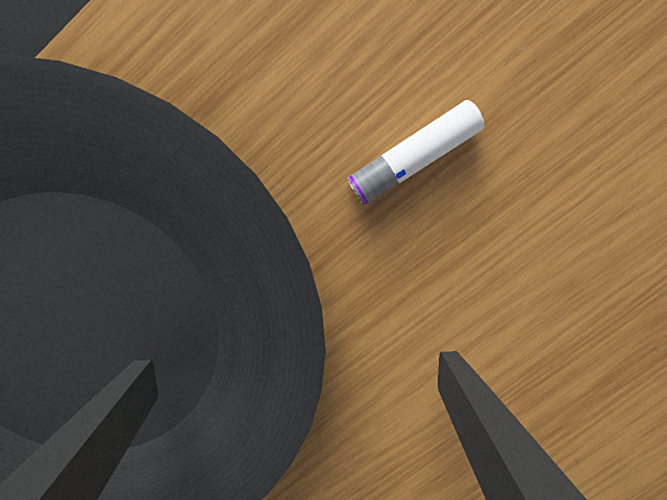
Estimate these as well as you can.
Question: How far back from the lens is the plate located at (148,281)? (Unit: inches) Leave out the unit.
Answer: 5.4

Question: What's the length of the vector from the spot at pixel (429,169) to the spot at pixel (139,271)? (Unit: inches) Leave out the unit.
Answer: 4.0

Question: Report the depth value at the battery located at (417,151). (Unit: inches) Leave out the unit.
Answer: 4.9

